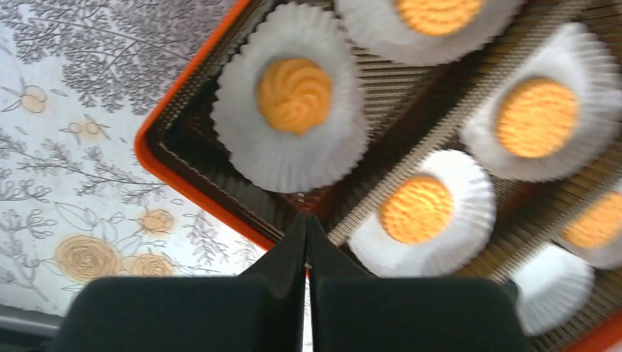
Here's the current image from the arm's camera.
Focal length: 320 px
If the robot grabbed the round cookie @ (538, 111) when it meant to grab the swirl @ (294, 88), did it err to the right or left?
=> right
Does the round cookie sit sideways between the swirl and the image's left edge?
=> no
